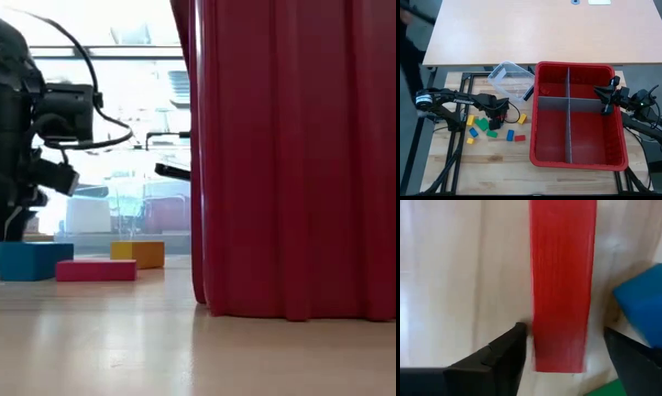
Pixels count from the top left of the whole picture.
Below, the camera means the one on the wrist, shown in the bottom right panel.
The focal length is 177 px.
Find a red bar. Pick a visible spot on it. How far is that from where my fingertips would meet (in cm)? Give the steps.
Where the fingertips would meet: pixel (565, 330), depth ≈ 11.0 cm
Red bar: pixel (560, 281), depth ≈ 8.3 cm
Forward = object depth - fingertip depth = 8.3 - 11.0 = -2.7 cm
Right of the fingertips ≈ -0.5 cm
Down from the fingertips ≈ -2.7 cm
Straight-line distance = √(forward² + right² + down²) = √((-2.7)² + (-0.5)² + (-2.7)²) = 3.9 cm
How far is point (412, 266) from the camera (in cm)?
9.8
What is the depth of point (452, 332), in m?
0.111
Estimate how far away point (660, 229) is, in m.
0.087
